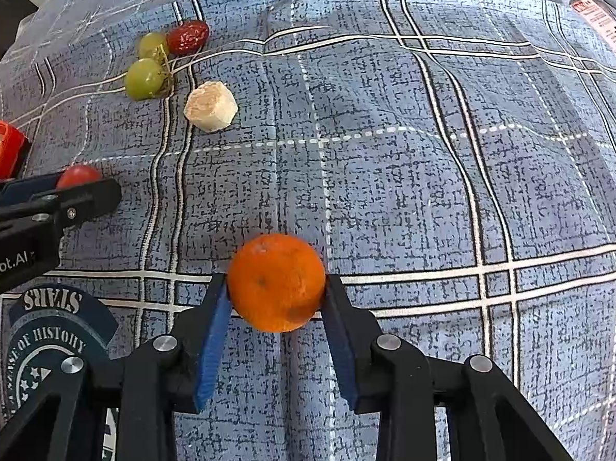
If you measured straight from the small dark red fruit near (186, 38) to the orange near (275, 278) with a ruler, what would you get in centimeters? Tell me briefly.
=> Around 17.4 cm, point to point.
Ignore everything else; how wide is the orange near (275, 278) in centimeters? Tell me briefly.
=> The orange near (275, 278): about 3.4 cm.
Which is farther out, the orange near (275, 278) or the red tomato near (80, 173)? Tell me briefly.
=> The red tomato is more distant.
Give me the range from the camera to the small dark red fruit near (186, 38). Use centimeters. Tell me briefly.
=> It's roughly 19.2 cm from the lens.
